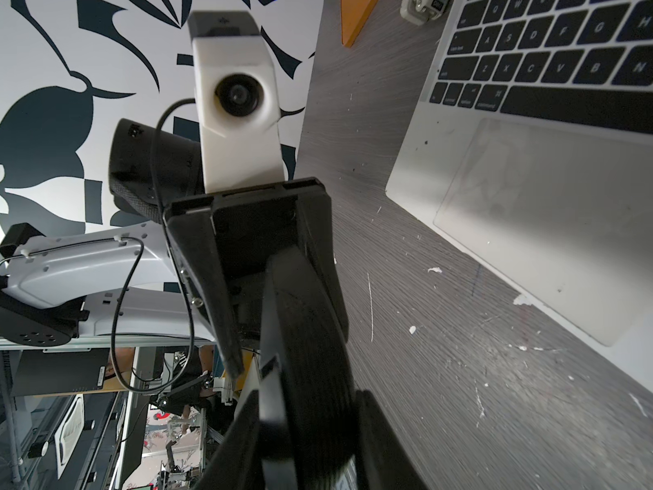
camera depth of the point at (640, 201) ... 5.4 inches
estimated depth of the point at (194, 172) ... 8.2 inches
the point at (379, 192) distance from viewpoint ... 13.6 inches
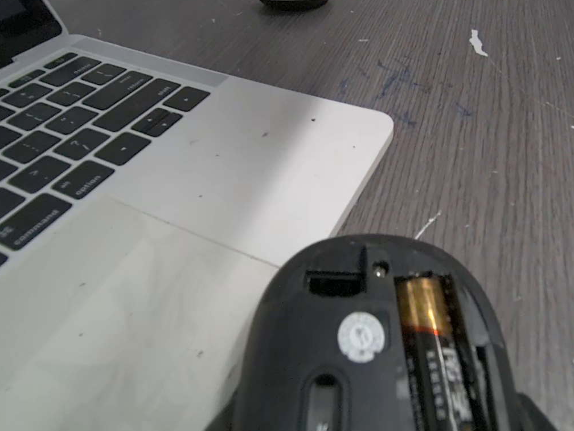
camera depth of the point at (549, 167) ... 5.7 inches
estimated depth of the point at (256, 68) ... 9.1 inches
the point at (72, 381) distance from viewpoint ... 4.7 inches
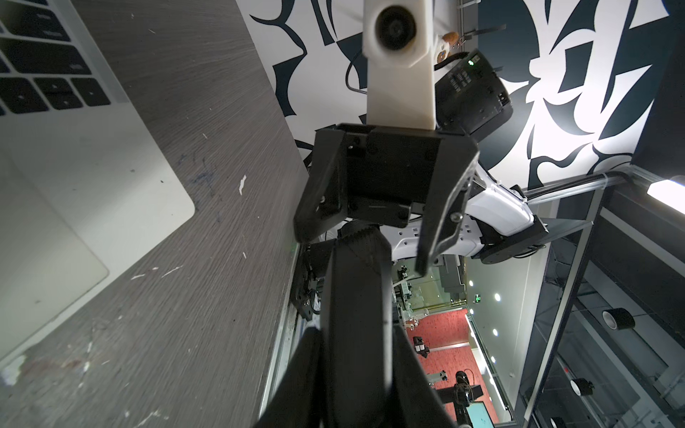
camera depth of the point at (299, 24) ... 21.2 inches
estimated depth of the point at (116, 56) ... 7.7 inches
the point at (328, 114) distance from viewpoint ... 25.4 inches
